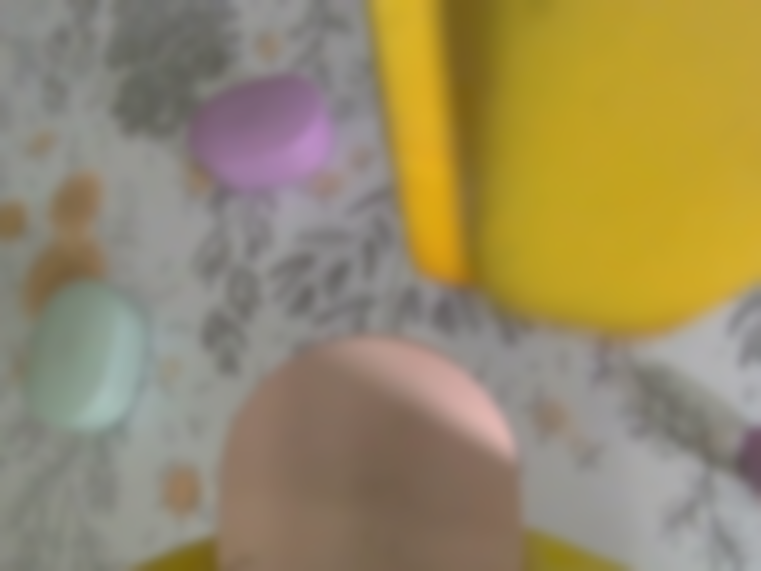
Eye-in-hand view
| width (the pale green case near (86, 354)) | 4.5 cm |
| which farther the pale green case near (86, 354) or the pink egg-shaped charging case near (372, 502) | the pale green case |
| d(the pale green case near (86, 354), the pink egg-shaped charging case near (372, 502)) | 17.9 cm |
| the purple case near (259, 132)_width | 5.7 cm |
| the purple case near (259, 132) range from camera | 22.5 cm |
